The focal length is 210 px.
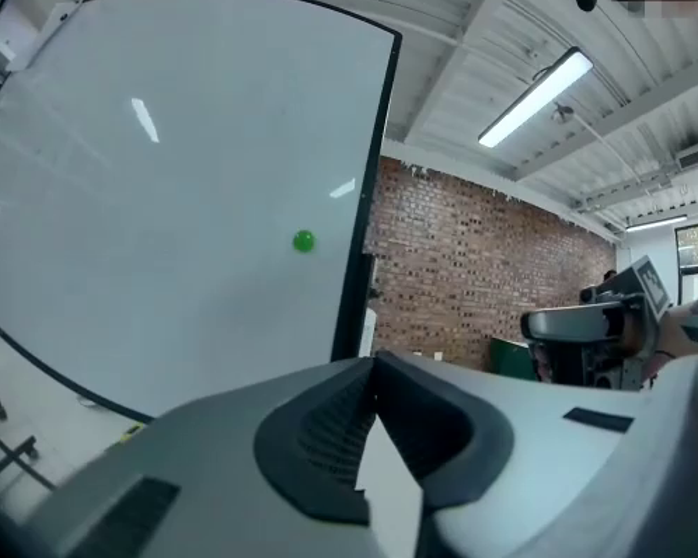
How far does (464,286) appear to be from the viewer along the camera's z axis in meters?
2.22

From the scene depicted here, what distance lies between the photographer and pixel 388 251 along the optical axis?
2.15 metres

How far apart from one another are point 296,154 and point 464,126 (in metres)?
2.52

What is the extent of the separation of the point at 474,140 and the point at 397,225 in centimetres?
148.3

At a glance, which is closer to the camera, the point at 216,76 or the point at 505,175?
the point at 216,76

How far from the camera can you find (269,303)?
29.4 centimetres

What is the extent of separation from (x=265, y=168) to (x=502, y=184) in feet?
10.33

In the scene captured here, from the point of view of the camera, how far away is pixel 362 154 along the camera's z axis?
31.5 cm

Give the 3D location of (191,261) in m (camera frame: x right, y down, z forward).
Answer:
(-0.215, -0.017, 0.263)

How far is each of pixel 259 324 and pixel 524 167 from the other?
3.45m

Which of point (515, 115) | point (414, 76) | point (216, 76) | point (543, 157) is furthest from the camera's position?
point (543, 157)

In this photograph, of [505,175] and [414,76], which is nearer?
[414,76]

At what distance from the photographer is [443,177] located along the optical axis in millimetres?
2177

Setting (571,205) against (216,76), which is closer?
(216,76)

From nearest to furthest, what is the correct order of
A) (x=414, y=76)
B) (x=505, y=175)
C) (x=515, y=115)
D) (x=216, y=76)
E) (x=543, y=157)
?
(x=216, y=76) < (x=515, y=115) < (x=414, y=76) < (x=543, y=157) < (x=505, y=175)

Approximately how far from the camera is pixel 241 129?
263mm

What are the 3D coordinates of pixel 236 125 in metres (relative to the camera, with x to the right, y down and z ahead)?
(-0.182, -0.225, 0.260)

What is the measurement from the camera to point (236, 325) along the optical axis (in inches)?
11.19

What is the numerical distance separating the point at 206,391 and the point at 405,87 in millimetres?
2440

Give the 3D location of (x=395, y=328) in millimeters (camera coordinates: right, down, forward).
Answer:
(477, 526, 2183)

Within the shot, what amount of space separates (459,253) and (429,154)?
4.108ft

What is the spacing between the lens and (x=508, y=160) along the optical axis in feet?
6.93

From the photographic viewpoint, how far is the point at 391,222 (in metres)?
2.15
